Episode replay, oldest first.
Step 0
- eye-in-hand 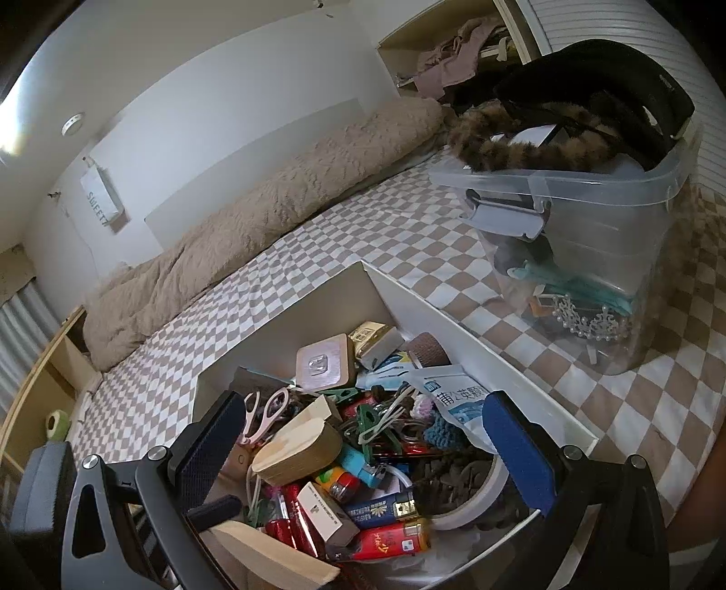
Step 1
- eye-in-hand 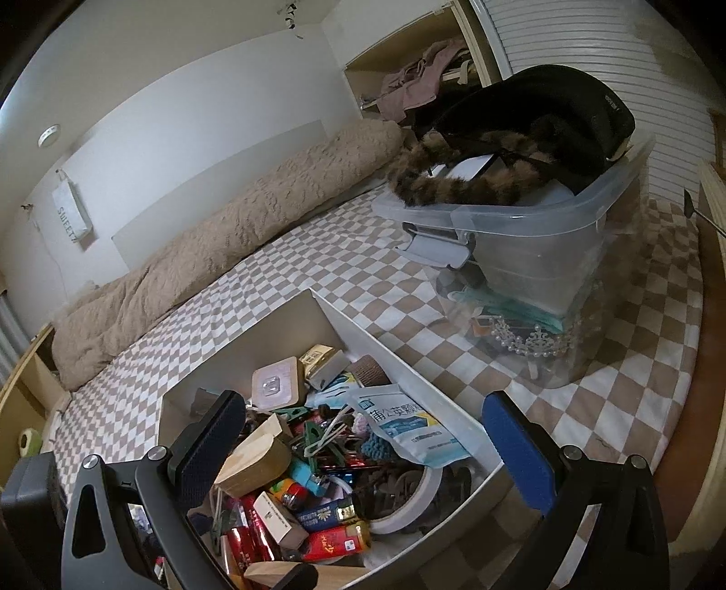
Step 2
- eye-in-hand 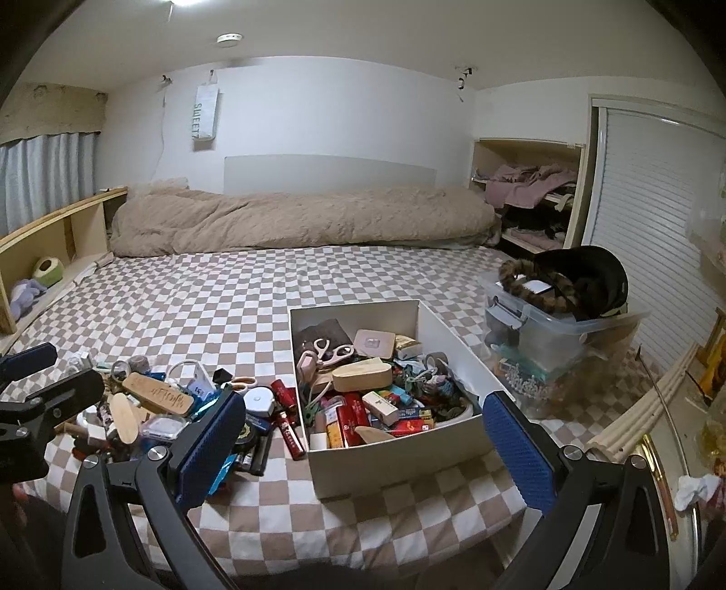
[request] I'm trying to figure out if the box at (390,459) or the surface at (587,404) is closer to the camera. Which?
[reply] box at (390,459)
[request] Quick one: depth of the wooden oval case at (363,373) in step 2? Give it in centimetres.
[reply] 38.4
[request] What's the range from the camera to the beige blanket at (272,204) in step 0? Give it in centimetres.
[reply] 88.0
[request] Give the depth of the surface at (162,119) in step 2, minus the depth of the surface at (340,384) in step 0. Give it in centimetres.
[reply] 61.1
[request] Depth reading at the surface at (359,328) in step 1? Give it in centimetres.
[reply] 25.2
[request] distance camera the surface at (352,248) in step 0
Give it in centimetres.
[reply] 64.0
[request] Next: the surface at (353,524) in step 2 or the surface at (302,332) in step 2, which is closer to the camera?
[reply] surface at (353,524) in step 2
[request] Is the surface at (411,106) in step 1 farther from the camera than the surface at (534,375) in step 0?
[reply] Yes
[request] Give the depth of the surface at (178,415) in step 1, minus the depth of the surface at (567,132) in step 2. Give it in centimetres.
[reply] -44.1
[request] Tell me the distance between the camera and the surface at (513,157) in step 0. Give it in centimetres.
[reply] 15.1
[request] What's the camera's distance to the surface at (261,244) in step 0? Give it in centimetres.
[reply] 91.9
